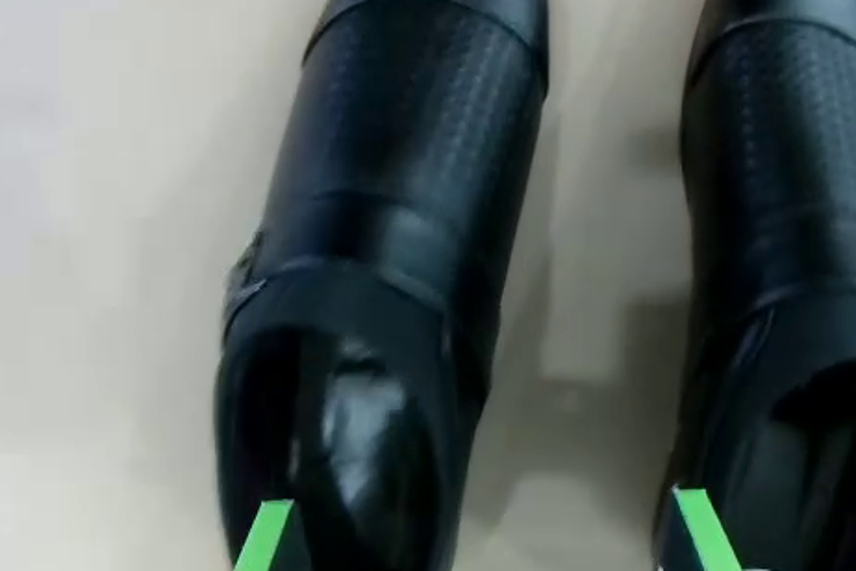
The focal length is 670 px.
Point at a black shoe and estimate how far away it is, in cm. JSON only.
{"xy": [365, 291], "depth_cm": 15.4}
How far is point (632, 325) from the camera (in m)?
0.24
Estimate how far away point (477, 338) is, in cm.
18.0
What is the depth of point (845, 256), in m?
0.14
